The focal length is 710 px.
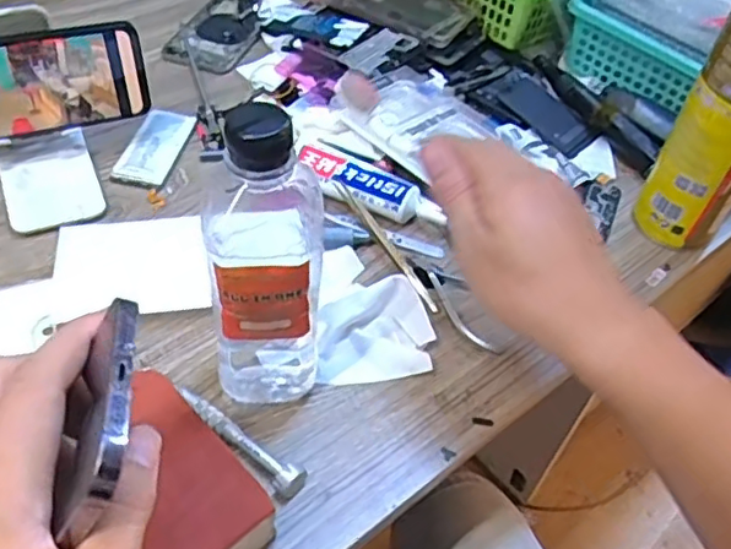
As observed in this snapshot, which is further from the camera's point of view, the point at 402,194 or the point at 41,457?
the point at 402,194

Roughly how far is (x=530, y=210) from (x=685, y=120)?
7.95 inches

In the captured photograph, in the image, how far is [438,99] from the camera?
1.985 feet

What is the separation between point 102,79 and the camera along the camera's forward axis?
52.5 centimetres

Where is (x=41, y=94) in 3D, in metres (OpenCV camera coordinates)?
(-0.234, -0.130, 0.514)

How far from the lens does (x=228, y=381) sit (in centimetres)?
43.7

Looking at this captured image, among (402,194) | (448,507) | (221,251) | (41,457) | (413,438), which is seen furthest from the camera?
(448,507)

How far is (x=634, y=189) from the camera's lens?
586 mm

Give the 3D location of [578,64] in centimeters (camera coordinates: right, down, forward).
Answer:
(20.5, -20.2, 68.5)

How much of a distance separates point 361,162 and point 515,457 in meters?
0.769

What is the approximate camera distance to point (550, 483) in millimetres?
1168

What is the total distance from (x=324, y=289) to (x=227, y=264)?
0.551 feet

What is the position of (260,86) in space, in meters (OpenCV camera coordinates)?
(-0.093, -0.167, 0.631)

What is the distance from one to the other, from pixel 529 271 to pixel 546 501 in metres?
0.929

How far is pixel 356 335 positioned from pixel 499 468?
0.815 m

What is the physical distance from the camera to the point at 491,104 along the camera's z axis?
642 millimetres

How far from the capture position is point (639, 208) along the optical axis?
1.831 ft

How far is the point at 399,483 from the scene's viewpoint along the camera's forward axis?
0.410 meters

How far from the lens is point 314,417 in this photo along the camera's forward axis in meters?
0.433

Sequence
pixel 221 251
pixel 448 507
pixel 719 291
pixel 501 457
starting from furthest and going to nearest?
pixel 719 291 → pixel 501 457 → pixel 448 507 → pixel 221 251

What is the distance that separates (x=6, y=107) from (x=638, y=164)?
495 mm

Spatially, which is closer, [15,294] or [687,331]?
[15,294]

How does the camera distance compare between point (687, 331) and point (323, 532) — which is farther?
point (687, 331)
